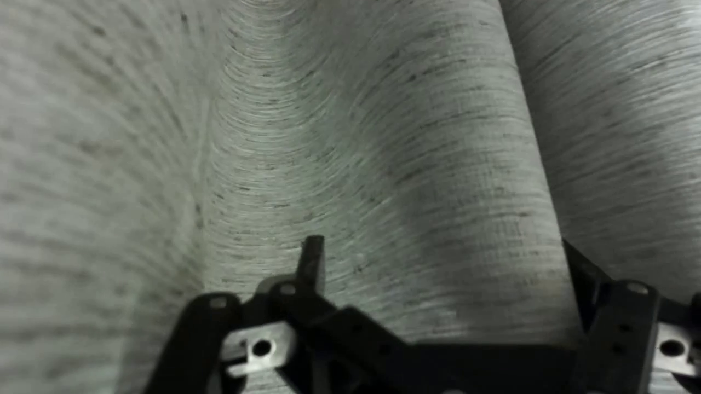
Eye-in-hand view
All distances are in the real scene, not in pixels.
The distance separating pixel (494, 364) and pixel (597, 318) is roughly 0.029 m.
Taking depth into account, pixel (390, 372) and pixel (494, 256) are 0.073 m apart.
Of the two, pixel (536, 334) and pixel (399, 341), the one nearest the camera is pixel (399, 341).
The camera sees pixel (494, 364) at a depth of 0.089 m.
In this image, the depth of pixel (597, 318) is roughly 0.095 m.
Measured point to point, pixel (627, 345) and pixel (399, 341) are 0.048 m apart.
